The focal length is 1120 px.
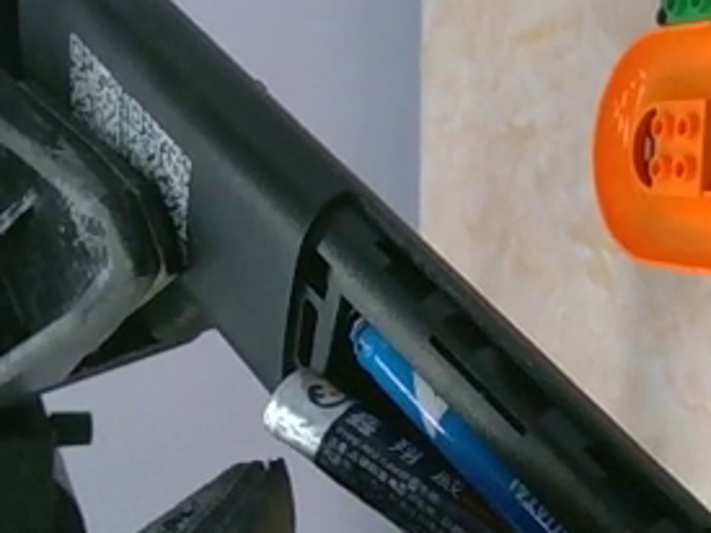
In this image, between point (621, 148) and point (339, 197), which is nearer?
point (339, 197)

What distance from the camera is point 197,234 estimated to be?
6.42 inches

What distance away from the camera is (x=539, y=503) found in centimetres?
11.5

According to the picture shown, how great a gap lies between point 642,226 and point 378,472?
338 mm

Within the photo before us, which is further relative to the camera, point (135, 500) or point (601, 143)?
point (135, 500)

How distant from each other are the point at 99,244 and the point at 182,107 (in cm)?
2.6

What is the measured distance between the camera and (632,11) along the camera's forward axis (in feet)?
1.671

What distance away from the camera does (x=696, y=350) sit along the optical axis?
45.9cm

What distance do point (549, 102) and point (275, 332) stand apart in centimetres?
45.2

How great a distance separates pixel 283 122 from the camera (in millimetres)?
151

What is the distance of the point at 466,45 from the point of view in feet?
2.198

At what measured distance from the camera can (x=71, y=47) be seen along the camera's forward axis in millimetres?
184

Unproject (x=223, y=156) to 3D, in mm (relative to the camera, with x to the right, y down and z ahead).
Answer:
(-16, -14, 151)

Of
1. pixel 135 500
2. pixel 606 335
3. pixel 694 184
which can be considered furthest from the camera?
pixel 135 500

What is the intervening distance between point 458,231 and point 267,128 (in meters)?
0.531

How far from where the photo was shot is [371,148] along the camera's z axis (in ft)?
2.561

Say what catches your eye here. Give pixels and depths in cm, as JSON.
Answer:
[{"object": "dark cylindrical battery", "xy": [402, 485], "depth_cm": 13.2}, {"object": "blue cylindrical battery", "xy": [453, 438], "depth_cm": 12.4}]

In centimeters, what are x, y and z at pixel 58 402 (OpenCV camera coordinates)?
(-17.6, 8.3, 70.5)
